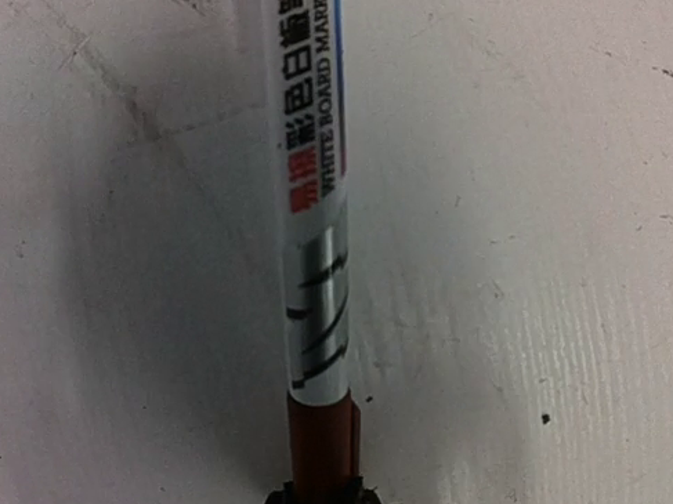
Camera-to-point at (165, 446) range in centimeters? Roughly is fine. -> 10
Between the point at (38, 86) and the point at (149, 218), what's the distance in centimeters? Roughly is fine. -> 5
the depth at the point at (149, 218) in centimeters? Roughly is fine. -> 10
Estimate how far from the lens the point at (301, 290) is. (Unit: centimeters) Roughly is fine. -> 8
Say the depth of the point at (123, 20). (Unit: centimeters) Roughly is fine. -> 10
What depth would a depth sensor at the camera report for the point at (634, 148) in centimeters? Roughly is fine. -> 10
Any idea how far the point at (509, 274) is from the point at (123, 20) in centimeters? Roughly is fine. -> 11
